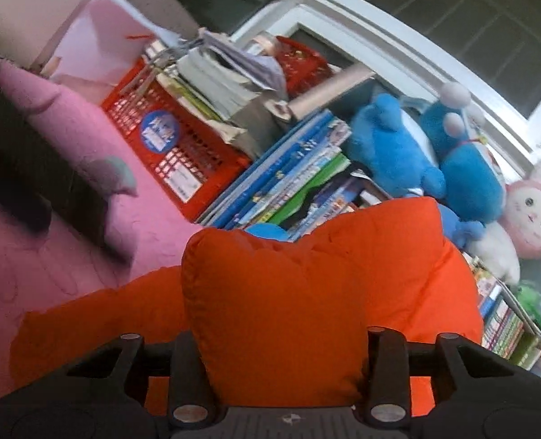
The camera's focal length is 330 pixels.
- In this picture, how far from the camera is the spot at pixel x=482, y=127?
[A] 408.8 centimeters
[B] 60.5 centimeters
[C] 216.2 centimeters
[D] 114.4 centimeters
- [B] 60.5 centimeters
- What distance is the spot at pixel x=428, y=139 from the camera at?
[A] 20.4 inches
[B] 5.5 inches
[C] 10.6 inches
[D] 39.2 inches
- [A] 20.4 inches
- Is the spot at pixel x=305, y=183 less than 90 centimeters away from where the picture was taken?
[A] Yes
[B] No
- [A] Yes
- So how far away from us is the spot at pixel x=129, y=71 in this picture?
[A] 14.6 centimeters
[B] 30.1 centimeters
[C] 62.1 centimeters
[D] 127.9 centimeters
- [C] 62.1 centimeters
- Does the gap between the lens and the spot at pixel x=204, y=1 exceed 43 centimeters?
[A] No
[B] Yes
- [B] Yes
